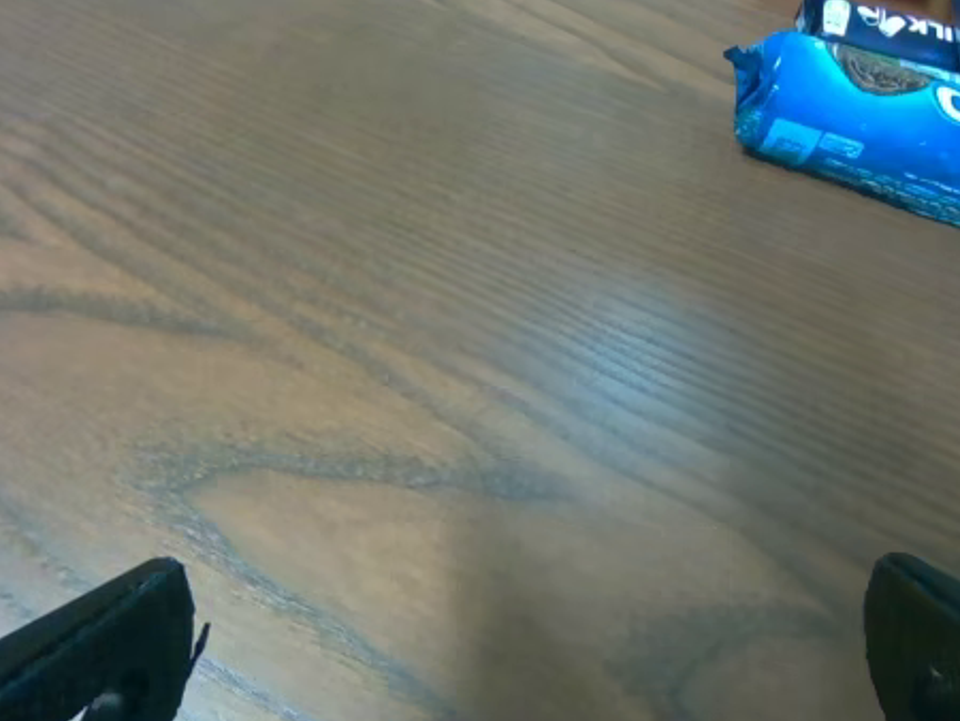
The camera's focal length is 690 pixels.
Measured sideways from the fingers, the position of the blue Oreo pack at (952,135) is 147 millimetres to the right.
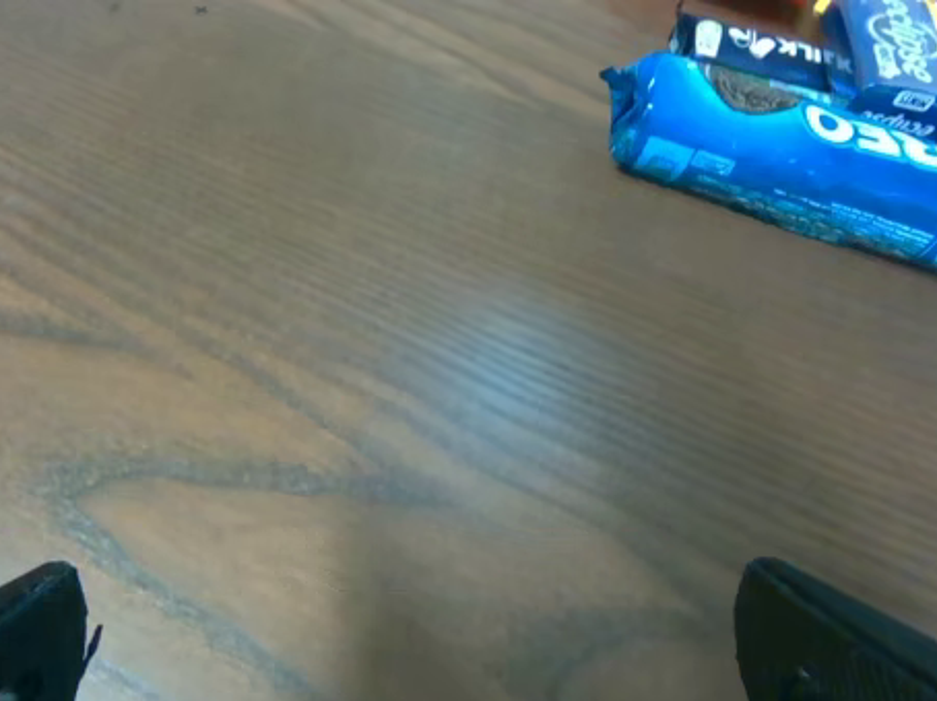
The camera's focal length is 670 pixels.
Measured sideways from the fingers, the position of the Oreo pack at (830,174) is 152 millimetres to the right.
